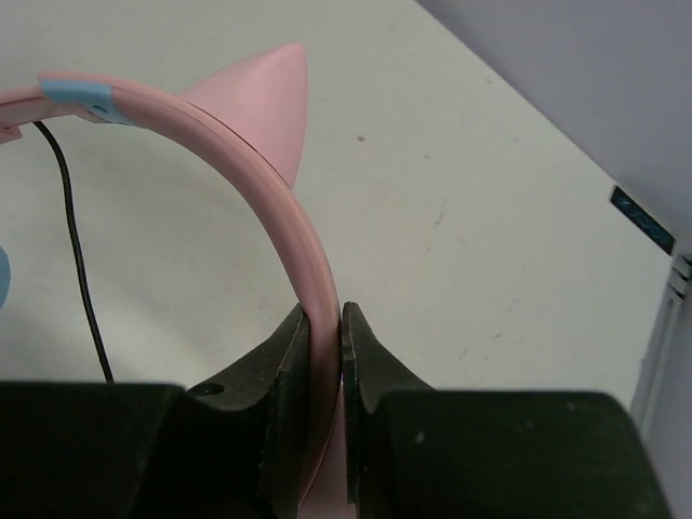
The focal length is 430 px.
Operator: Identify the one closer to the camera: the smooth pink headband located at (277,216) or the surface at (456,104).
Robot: the smooth pink headband located at (277,216)
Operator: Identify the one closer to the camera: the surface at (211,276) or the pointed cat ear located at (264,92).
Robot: the pointed cat ear located at (264,92)
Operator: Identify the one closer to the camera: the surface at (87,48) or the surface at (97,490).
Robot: the surface at (97,490)
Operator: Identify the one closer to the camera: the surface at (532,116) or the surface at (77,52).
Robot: the surface at (77,52)
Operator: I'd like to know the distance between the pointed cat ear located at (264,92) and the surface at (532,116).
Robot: about 0.47 meters
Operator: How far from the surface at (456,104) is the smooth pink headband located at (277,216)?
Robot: about 0.42 meters
